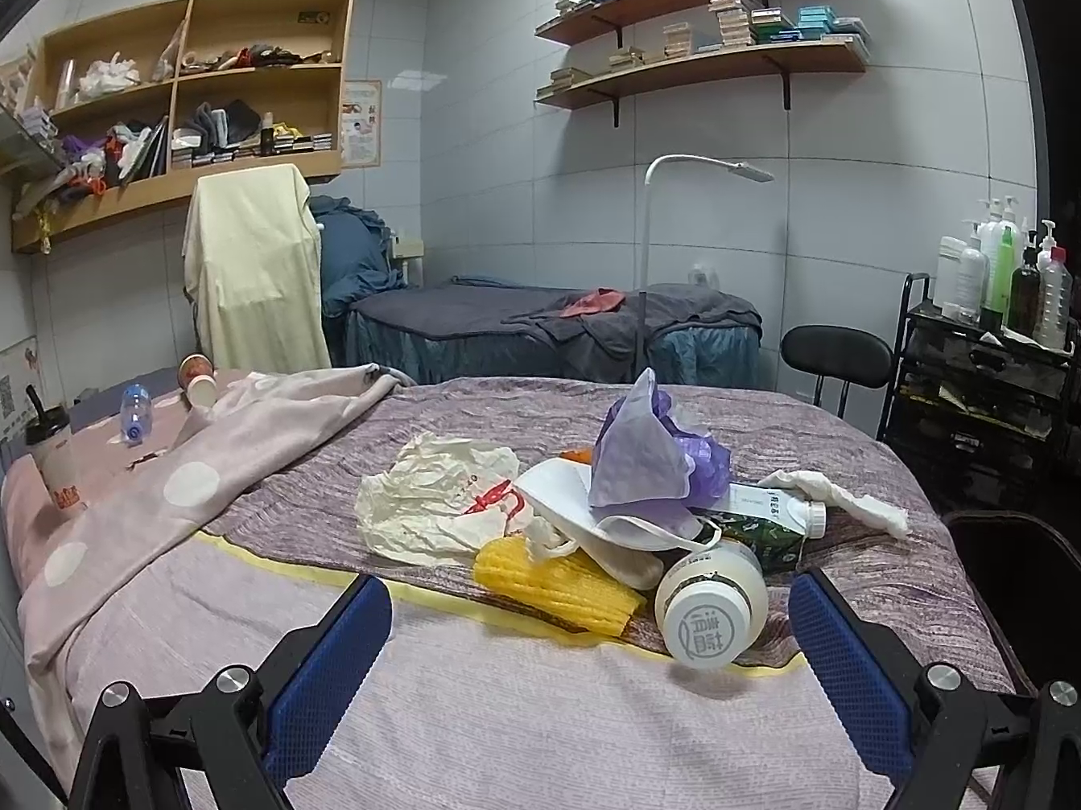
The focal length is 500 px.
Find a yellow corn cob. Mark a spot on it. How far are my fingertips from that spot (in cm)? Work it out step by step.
Where the fingertips would meet: pixel (592, 565), depth ≈ 13.1 cm
Yellow corn cob: pixel (551, 589), depth ≈ 25.4 cm
Forward = object depth - fingertip depth = 25.4 - 13.1 = 12.3 cm
Right of the fingertips ≈ -2.2 cm
Down from the fingertips ≈ 4.6 cm
Total distance = sqrt(forward^2 + right^2 + down^2) = sqrt(12.3^2 + (-2.2)^2 + 4.6^2) = 13.3 cm
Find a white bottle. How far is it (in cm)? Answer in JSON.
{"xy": [712, 609], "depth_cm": 20.5}
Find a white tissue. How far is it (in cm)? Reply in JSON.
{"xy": [841, 500], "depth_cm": 32.9}
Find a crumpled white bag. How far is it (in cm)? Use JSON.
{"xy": [431, 508], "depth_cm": 35.8}
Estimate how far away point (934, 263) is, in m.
1.006
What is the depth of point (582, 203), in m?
1.819
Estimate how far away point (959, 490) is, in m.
0.728
